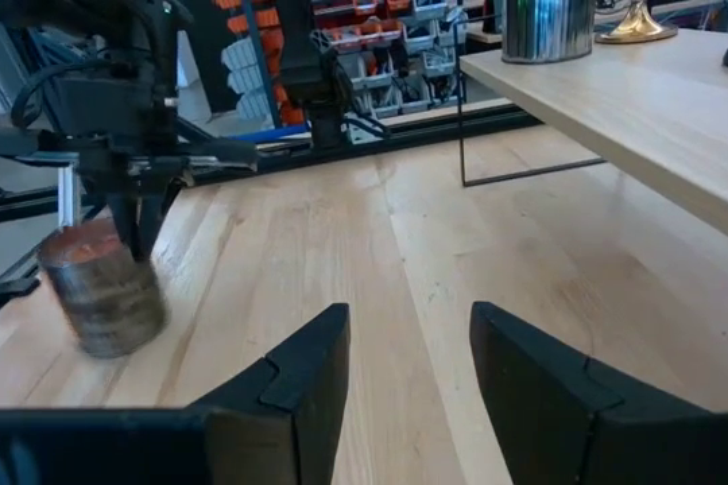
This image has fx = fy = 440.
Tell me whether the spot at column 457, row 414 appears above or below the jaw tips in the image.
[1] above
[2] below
[2] below
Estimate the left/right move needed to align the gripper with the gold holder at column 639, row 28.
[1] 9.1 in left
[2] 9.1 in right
[2] 9.1 in right
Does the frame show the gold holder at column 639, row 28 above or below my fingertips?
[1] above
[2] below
[1] above
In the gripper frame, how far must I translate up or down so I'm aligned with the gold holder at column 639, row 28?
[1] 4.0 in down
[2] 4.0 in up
[2] 4.0 in up
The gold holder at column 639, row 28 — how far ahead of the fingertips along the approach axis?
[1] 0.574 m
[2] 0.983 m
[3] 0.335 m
[3] 0.335 m
